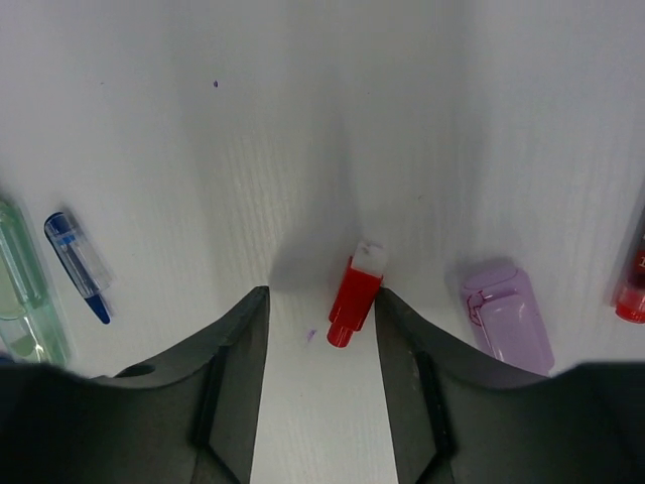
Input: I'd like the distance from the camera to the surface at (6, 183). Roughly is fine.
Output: I'd estimate 0.16 meters.
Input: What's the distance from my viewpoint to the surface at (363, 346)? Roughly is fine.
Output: It's roughly 0.16 meters from the lens.
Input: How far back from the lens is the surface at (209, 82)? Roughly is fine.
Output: It's 0.13 meters away.
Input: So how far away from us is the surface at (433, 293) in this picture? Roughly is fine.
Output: Roughly 0.15 meters from the viewpoint.
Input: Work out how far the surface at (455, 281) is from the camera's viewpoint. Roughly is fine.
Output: The surface at (455, 281) sits about 0.14 meters away.
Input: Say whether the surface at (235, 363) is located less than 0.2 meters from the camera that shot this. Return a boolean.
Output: true
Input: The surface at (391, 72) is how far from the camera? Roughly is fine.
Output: About 0.12 meters from the camera.
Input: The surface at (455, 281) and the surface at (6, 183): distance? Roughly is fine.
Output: My estimate is 0.18 meters.
